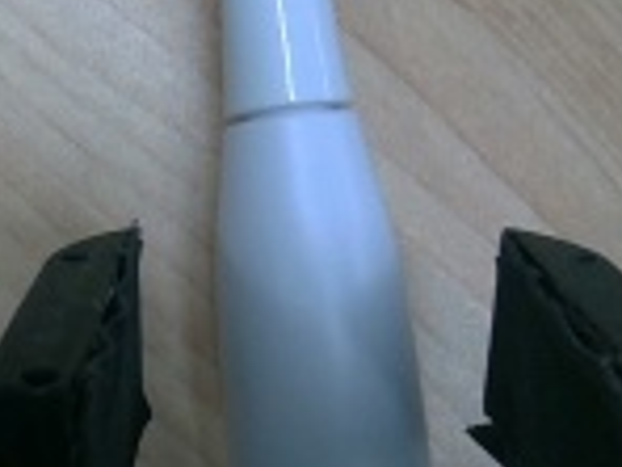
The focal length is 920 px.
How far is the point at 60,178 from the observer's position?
0.119 metres

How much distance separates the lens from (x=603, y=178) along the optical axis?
13.5 centimetres

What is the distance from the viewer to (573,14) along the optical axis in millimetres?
134

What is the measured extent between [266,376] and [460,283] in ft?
0.149

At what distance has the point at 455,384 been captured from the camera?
13.1 cm

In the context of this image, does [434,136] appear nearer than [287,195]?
No

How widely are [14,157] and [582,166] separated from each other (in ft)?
0.261

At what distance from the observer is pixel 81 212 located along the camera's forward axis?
0.394 ft

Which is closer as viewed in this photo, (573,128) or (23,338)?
(23,338)

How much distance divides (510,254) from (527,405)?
15 mm

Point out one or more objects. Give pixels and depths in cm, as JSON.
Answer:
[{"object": "white slender handle", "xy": [308, 351], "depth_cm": 9.3}]

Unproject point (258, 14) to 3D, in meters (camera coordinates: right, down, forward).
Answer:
(-0.007, -0.027, 0.114)

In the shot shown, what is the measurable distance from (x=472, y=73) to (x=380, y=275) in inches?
1.84

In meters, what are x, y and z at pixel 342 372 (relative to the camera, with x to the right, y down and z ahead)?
(0.003, 0.014, 0.093)

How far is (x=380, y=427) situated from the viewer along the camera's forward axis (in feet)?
0.310

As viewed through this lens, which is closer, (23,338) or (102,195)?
(23,338)

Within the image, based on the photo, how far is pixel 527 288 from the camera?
0.300ft

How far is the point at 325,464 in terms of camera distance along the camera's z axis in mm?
93
